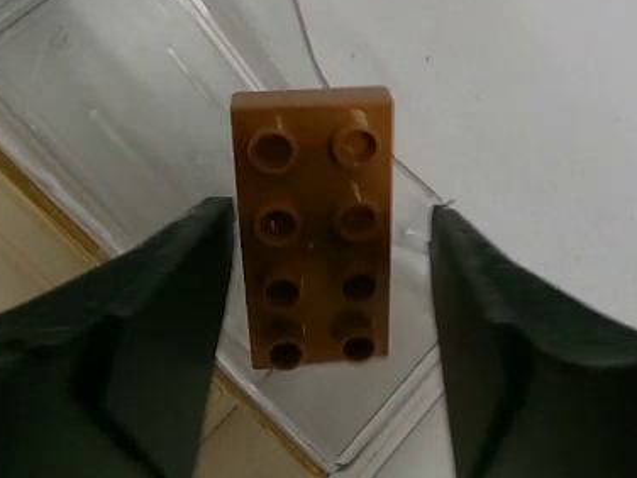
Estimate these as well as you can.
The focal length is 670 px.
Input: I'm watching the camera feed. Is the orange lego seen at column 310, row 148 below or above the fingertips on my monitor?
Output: above
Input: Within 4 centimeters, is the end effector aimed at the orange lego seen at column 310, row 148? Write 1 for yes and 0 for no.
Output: 1
